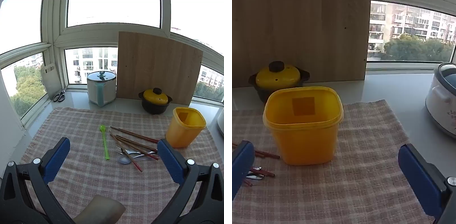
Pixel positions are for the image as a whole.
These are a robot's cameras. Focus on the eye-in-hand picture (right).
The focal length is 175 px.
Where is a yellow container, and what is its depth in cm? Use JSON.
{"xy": [303, 123], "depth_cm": 28.1}
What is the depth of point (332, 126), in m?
0.293
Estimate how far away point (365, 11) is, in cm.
55.4
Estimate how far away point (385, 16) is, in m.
0.663
